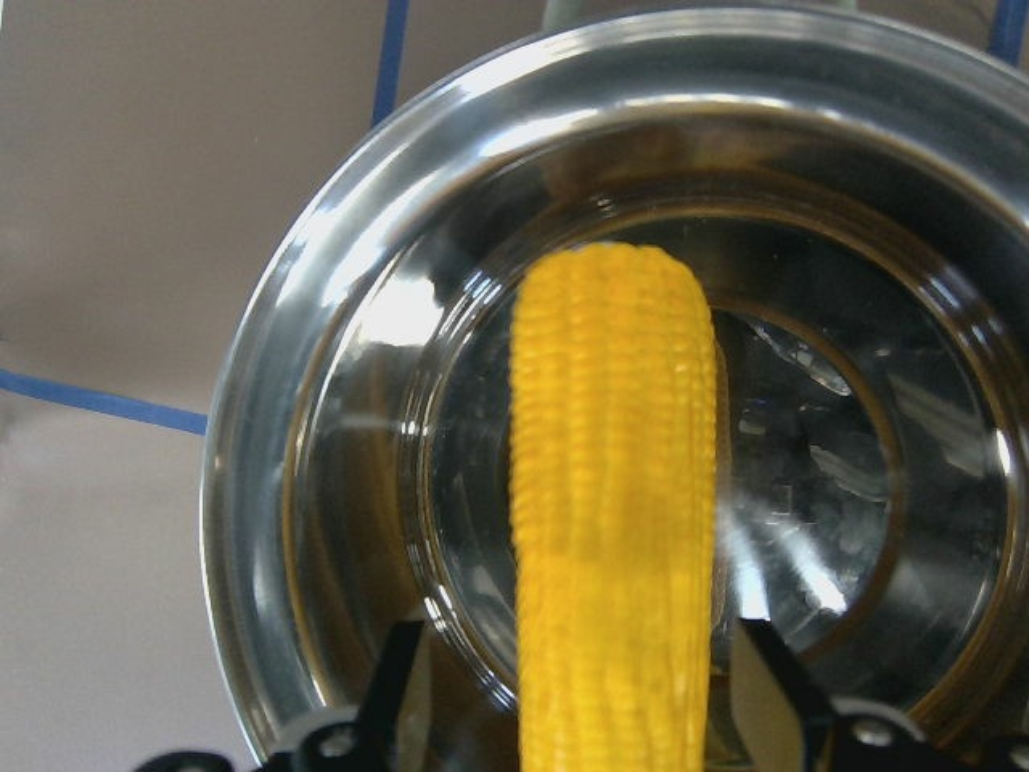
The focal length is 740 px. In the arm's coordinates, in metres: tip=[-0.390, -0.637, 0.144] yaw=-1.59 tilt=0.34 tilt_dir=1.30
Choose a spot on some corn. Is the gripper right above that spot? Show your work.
Corn: at (613, 338)
Going straight down, the gripper lands at: (591, 633)
Gap right in the picture: about 0.004 m
Gap up in the picture: about 0.069 m
Picture right, in the arm's axes = (cos(yaw), sin(yaw)) = (cos(-1.59), sin(-1.59)) = (-0.019, -1.000)
Picture up, in the arm's axes = (-sin(yaw), cos(yaw)) = (1.000, -0.019)
Move = gap right * picture right + gap up * picture up = 0.004 * (-0.019, -1.000) + 0.069 * (1.000, -0.019) = (0.069, -0.005) m
Goal = tip + move = (-0.390, -0.637) + (0.069, -0.005) = (-0.321, -0.642) m
Length of the move = sqrt(0.069^2 + (-0.005)^2) = 0.069 m
Lined up (within 0.02 m)? 0.069 >= 0.02, so no
